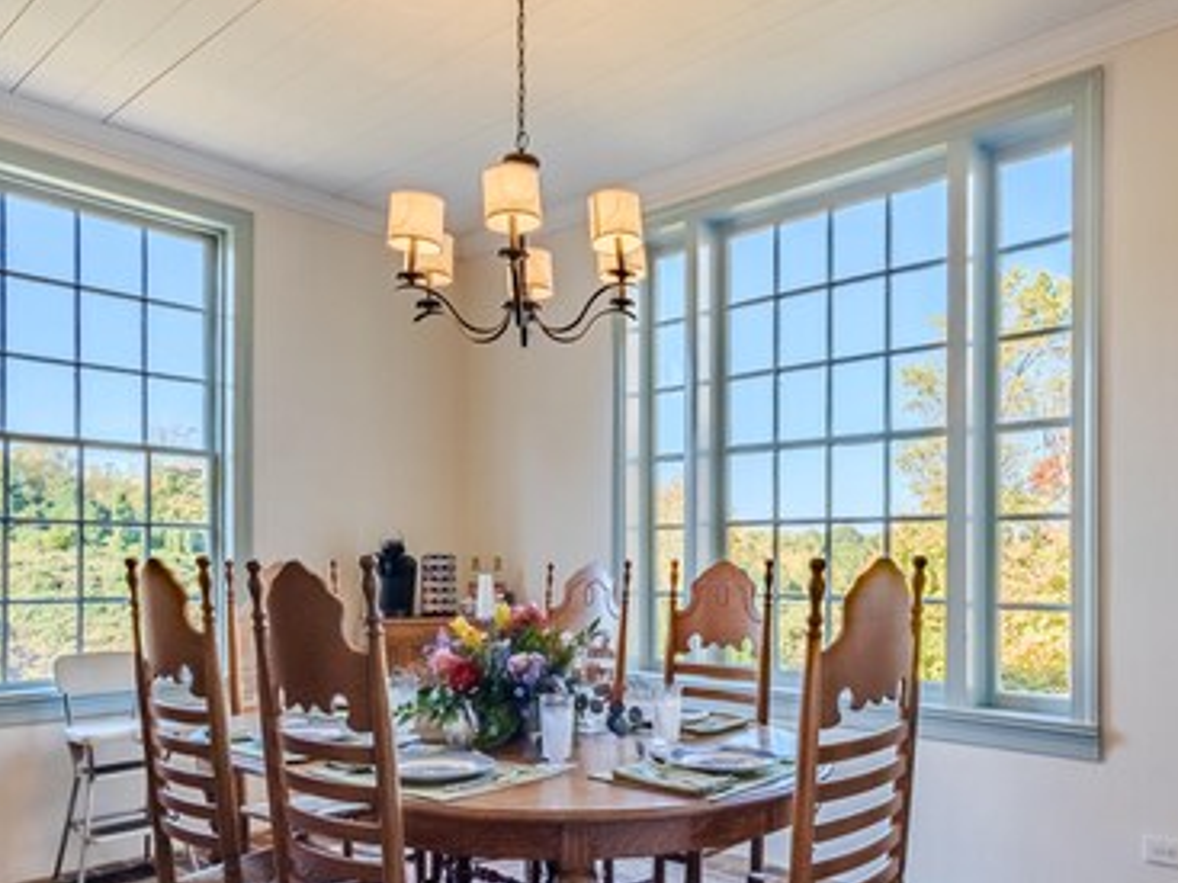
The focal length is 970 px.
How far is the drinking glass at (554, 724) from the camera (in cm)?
226.2
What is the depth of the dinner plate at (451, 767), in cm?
213.1
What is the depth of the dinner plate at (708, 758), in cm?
223.6
